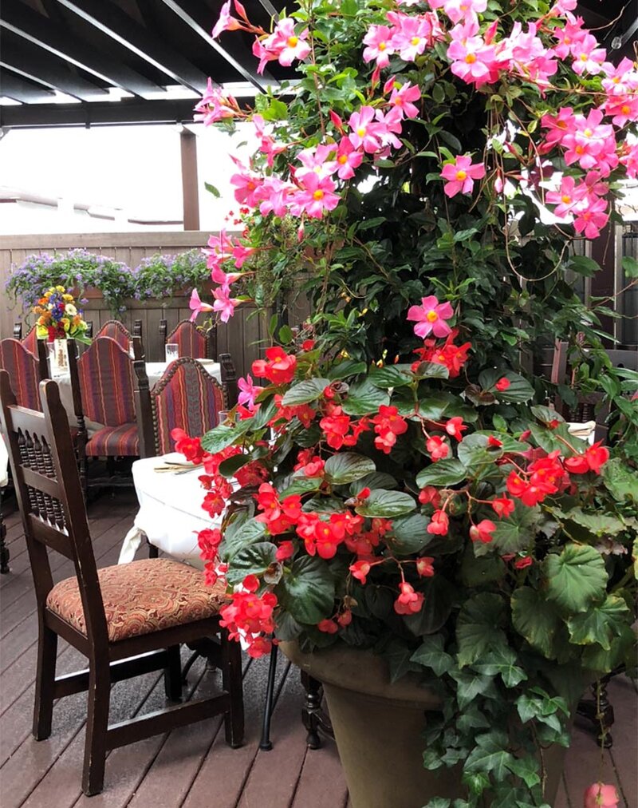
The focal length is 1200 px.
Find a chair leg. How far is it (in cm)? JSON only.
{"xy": [96, 727], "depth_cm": 393.6}
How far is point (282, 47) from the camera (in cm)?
331.4
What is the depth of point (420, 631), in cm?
328.0
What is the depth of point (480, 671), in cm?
323.4
